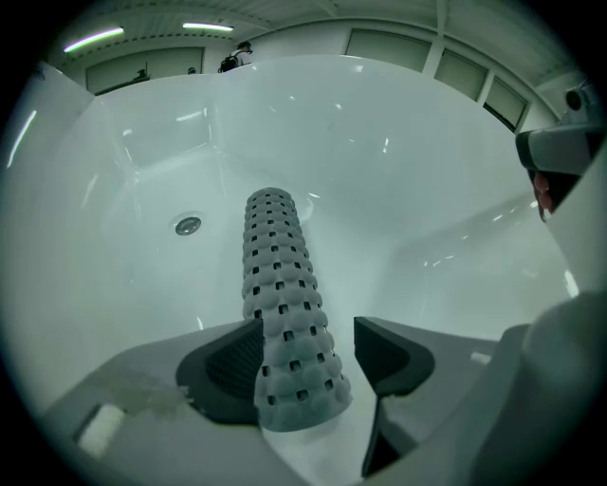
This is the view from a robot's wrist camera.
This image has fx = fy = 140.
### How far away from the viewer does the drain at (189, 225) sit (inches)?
around 12.1 in

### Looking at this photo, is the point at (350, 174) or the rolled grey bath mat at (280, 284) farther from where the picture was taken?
the point at (350, 174)

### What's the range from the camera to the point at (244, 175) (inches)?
around 19.2 in

